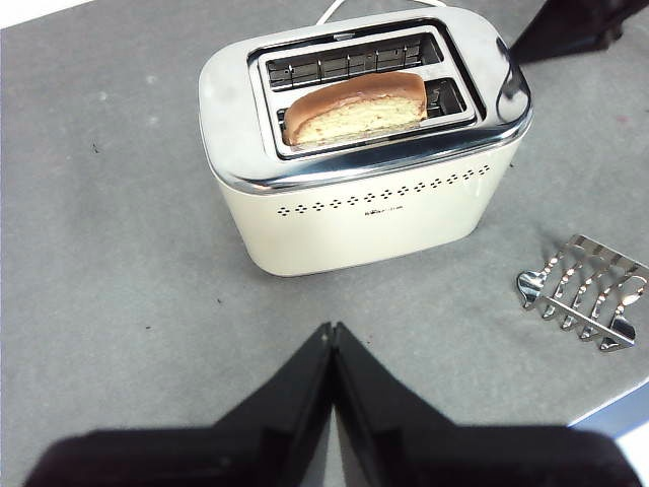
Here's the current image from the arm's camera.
The point at (410, 407) to the point at (483, 331), how far (cm)? Leave out the unit.
39.3

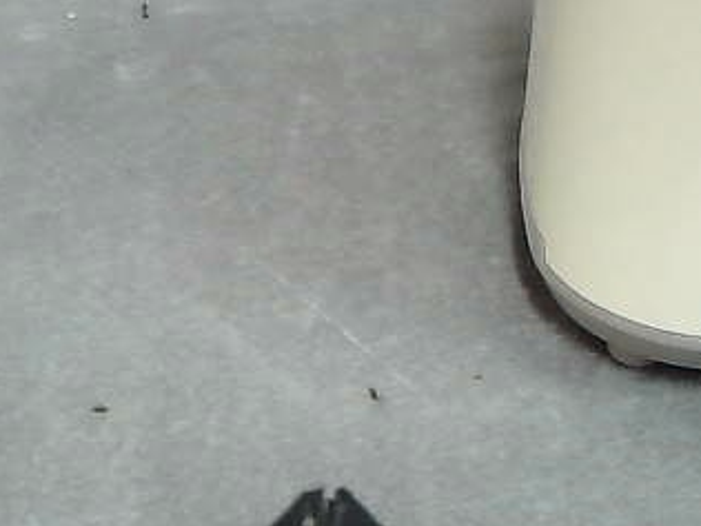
The point at (344, 251) to the point at (123, 145), how far (cm)? Leave out the unit.
10.4

